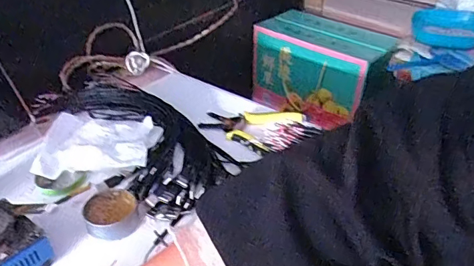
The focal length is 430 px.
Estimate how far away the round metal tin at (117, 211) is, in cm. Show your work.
Edges: (81, 213), (145, 213)
Physical size across the line of sight ~ 7.7 cm
Size in the image = 145 - 81 = 64 px
Distance from the camera = focal length * physical size / size in the image = 430 * 7.7 / 64 = 51.7 cm
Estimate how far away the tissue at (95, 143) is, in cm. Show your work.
Edges: (42, 140), (154, 145)
Physical size across the line of sight ~ 16.5 cm
Size in the image = sqrt((154 - 42)**2 + (145 - 140)**2) = 112 px
Distance from the camera = focal length * physical size / size in the image = 430 * 16.5 / 112 = 63.3 cm
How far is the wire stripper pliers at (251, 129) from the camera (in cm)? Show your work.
Edges: (200, 128), (317, 127)
Physical size across the line of sight ~ 18.2 cm
Size in the image = sqrt((317 - 200)**2 + (128 - 127)**2) = 117 px
Distance from the camera = focal length * physical size / size in the image = 430 * 18.2 / 117 = 66.9 cm
